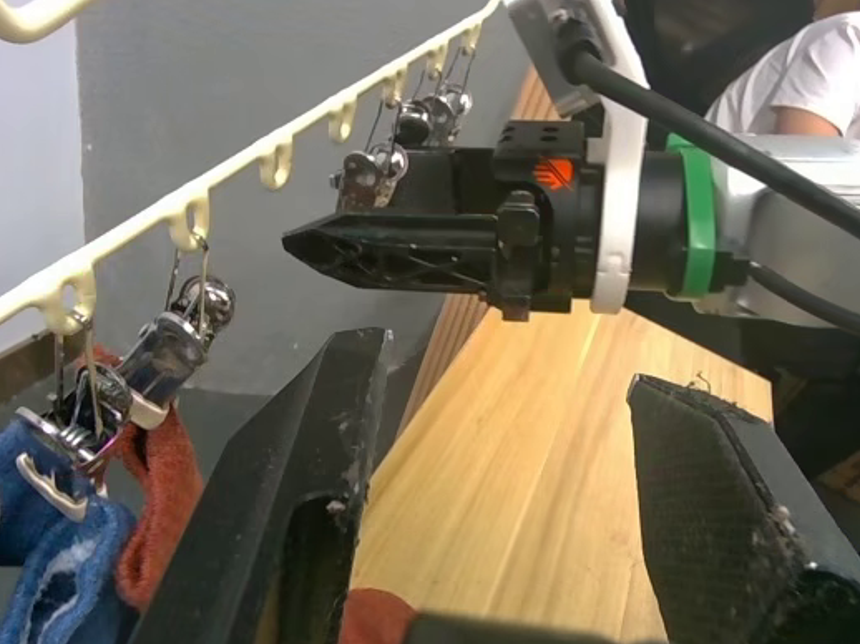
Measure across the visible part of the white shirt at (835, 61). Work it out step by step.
True size ≈ 14.7 cm
Endpoints: (829, 121), (840, 16)
Apparent size = √((840 - 829)² + (121 - 16)²) = 106 px
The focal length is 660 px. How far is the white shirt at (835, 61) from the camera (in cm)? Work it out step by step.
Distance = focal length · true size / apparent size = 660 · 14.7 / 106 = 91.5 cm
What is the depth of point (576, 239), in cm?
20.5
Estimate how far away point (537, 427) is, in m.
0.515
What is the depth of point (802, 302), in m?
0.197
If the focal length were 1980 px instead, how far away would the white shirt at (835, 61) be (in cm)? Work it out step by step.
Distance = focal length · true size / apparent size = 1980 · 14.7 / 106 = 274.6 cm
